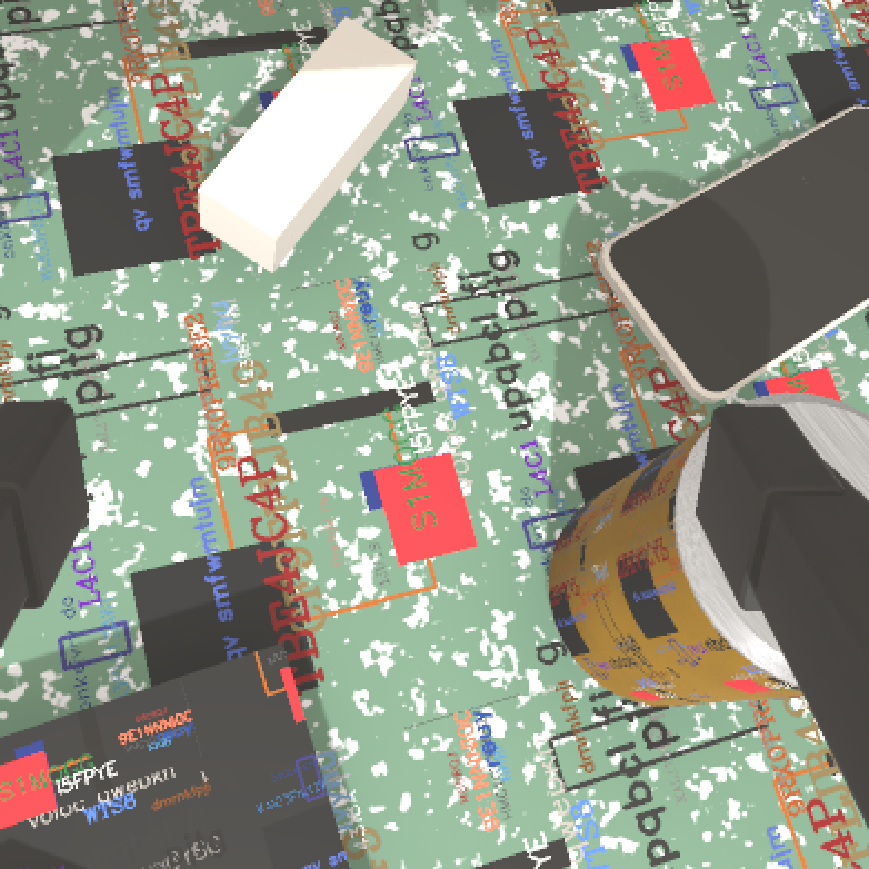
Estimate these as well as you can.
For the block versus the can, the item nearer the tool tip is the can.
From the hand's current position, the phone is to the right.
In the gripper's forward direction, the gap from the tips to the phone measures 25.0 cm.
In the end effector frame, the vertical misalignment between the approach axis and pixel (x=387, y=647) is 14.9 cm down.
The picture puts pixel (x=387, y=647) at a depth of 31.9 cm.
